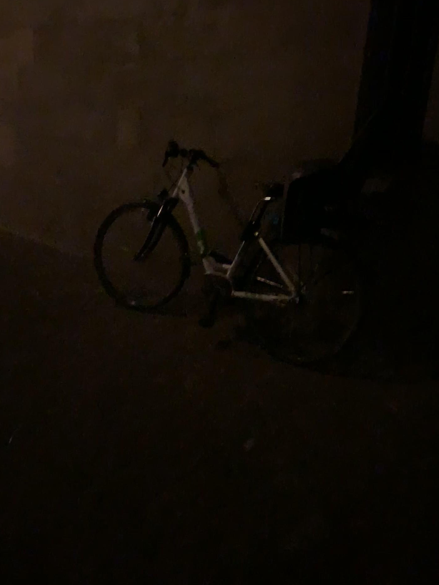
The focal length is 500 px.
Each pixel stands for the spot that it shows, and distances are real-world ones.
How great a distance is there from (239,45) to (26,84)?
2218 millimetres

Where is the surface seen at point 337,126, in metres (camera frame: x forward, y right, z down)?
(2.71, 0.64, -0.90)

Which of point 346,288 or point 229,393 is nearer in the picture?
point 229,393

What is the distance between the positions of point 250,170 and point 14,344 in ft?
5.69

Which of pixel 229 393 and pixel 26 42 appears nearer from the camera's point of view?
pixel 229 393

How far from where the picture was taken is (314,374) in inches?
102

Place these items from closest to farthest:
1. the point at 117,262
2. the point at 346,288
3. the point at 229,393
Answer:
the point at 229,393 < the point at 346,288 < the point at 117,262

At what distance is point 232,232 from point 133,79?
4.30ft

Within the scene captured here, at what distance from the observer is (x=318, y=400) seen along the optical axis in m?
2.38

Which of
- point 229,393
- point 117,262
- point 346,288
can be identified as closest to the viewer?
point 229,393

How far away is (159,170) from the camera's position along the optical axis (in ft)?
11.6

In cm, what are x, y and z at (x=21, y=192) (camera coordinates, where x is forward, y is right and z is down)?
(466, -186, -94)

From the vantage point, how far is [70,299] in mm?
3385

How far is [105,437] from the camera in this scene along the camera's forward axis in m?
2.09

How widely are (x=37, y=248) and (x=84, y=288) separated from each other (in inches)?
45.6

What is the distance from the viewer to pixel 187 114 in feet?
10.8

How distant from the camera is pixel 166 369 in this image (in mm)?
2594

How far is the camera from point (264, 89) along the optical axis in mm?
2906

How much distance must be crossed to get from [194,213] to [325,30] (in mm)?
1341

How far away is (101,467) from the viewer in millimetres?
1924

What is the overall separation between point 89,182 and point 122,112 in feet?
2.23

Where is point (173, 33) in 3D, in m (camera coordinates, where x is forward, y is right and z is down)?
(3.21, -0.30, -1.68)
